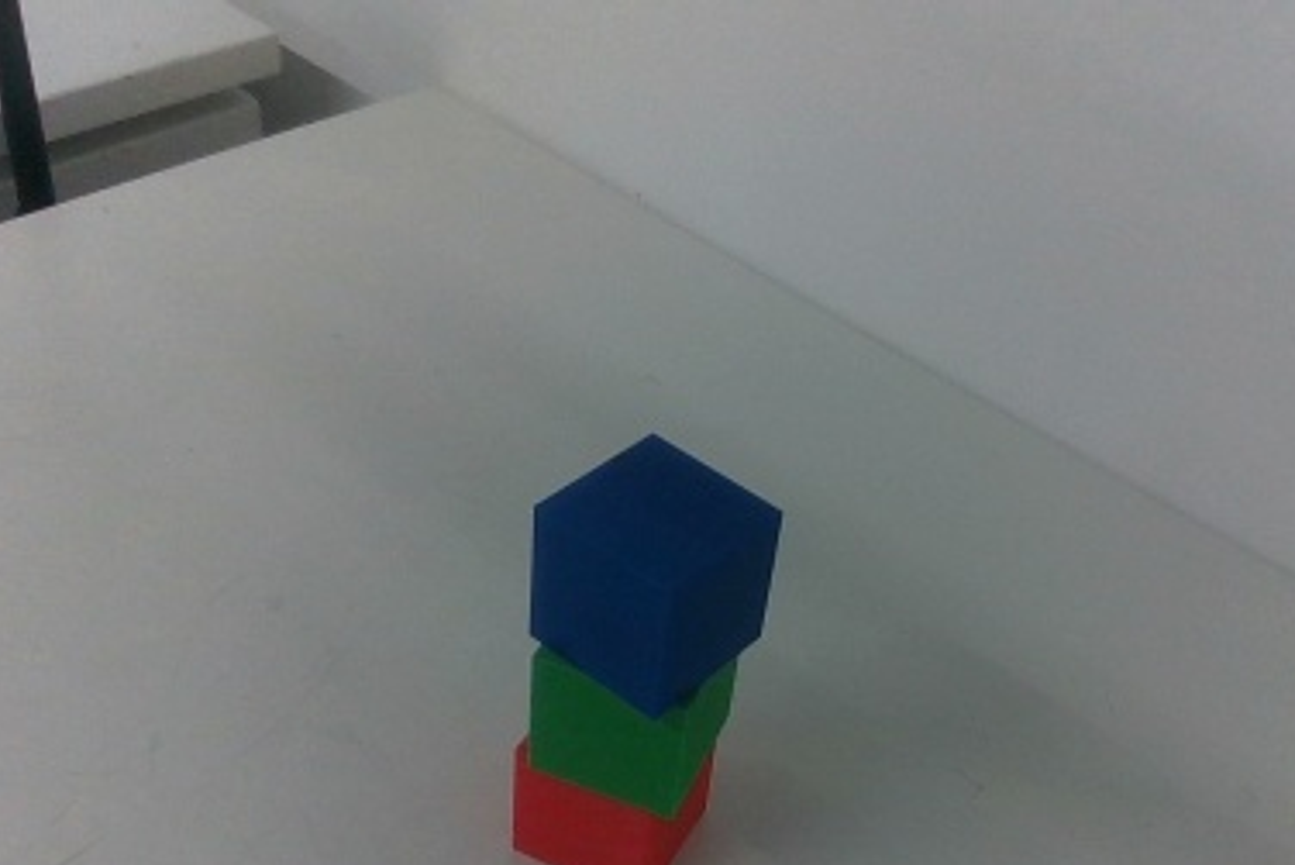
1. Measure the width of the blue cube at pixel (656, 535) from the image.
approx. 7.3 cm
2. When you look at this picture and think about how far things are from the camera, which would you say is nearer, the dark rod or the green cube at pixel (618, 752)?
the green cube
